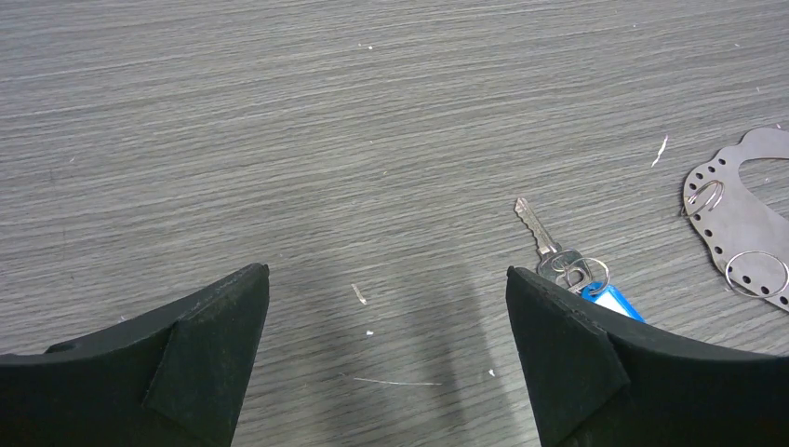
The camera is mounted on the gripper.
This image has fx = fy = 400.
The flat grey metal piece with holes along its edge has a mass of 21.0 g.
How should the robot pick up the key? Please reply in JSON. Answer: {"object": "key", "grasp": "pinch the head of the key gently from above", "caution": "keep the ring and tag from snagging on the fingers"}
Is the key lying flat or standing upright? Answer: Lying flat
How far must the end effector move forward until its tips are level with the blue key at (567, 264), in cm? Just the number. Answer: 2.8
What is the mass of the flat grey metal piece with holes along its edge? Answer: 21.0 g
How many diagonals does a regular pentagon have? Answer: A regular pentagon has five diagonals.
Is the blue key at (567, 264) leftwards compared to the claw? (Y/N) Answer: N.
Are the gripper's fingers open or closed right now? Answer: Open
